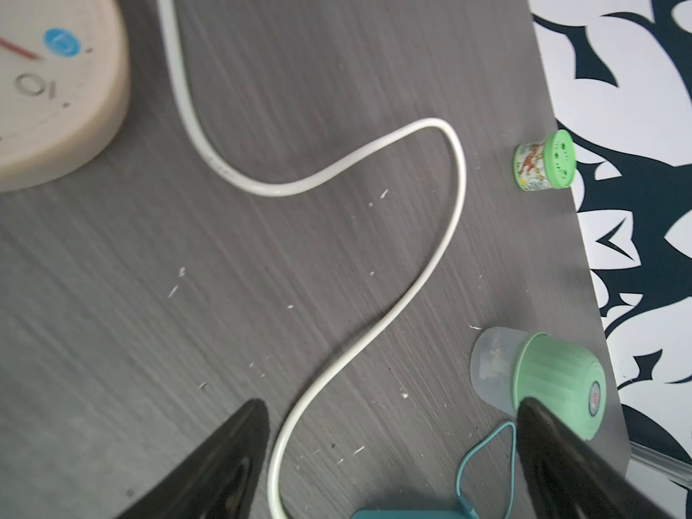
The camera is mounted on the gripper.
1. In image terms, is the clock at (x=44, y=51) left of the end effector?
yep
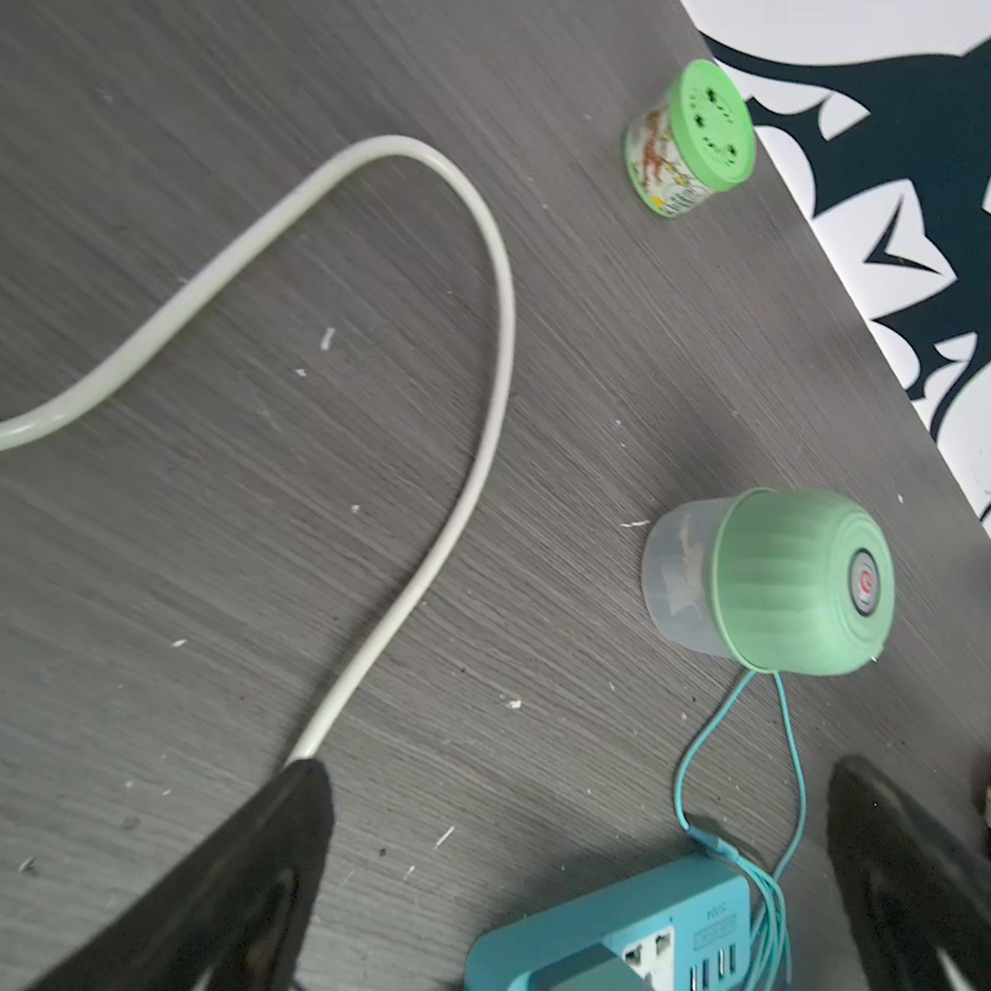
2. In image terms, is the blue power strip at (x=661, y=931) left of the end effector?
nope
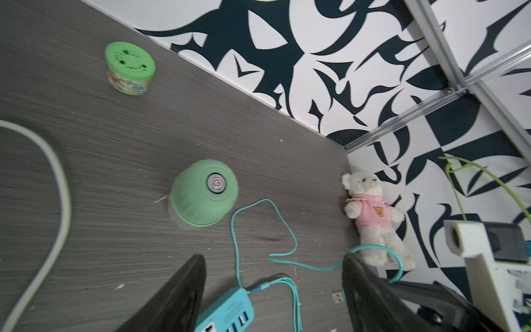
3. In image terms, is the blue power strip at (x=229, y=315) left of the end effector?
yep
